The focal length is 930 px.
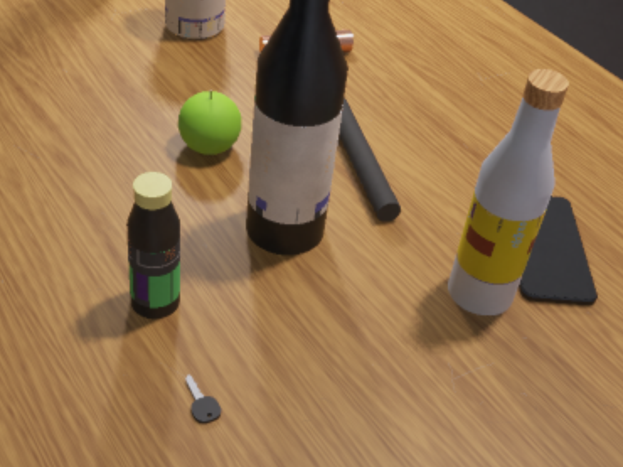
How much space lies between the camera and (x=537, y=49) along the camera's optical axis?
117.8 cm

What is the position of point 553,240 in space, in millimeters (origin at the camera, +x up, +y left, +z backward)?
(-6, -232, -908)

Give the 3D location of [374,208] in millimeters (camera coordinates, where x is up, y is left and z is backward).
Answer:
(25, -61, -908)

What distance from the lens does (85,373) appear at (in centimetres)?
74.7

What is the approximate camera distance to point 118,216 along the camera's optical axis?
884 millimetres

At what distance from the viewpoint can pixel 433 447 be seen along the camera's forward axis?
0.73 meters

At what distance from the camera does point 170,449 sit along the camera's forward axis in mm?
705

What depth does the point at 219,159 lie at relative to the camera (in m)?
0.96

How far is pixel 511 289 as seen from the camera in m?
0.82

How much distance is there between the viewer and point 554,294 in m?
0.85
